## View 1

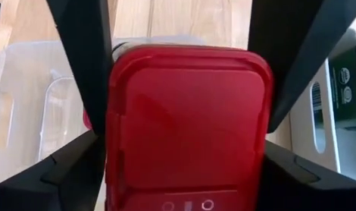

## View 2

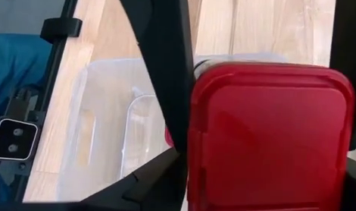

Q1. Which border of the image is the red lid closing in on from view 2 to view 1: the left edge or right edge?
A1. left edge

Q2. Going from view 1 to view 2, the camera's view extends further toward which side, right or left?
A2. left

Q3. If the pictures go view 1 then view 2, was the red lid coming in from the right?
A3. no

